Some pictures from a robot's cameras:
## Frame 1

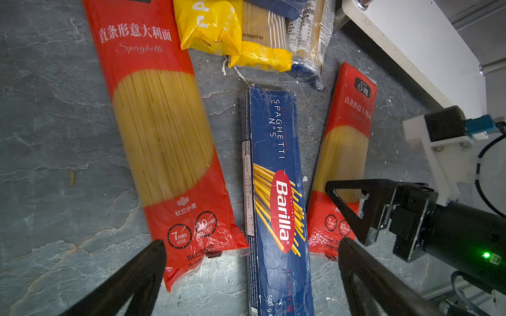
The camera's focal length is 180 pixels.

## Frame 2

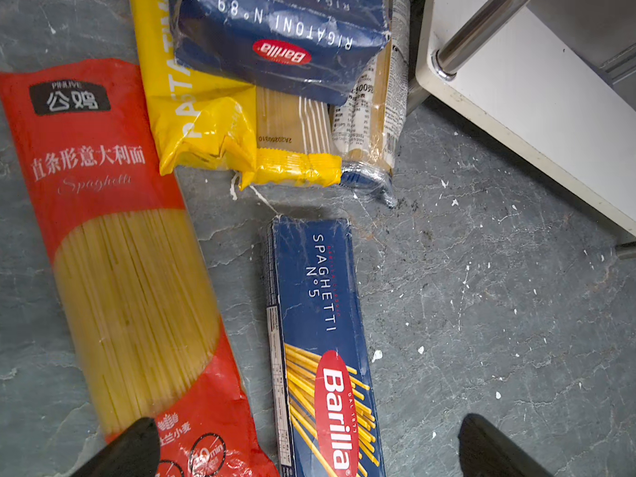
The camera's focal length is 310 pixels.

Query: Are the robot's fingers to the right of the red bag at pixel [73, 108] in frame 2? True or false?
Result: true
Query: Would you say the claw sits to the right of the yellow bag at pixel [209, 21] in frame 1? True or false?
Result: true
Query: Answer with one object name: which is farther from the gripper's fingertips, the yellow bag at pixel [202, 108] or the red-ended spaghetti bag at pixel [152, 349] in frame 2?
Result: the yellow bag
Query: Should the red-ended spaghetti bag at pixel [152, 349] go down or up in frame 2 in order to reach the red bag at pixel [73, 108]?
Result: up
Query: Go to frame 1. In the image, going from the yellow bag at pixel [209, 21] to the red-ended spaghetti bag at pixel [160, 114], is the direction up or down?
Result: down
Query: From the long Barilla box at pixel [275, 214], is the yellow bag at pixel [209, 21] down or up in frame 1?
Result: up
